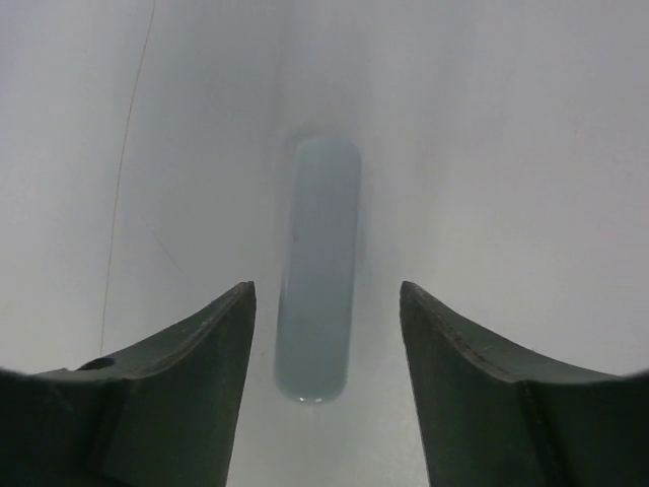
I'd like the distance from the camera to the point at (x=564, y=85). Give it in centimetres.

19.7 centimetres

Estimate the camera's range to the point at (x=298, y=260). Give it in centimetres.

18.9 centimetres

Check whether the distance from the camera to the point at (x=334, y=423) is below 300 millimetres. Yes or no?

yes

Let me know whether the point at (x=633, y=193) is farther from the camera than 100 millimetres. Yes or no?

yes

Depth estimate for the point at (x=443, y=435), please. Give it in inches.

3.6 inches

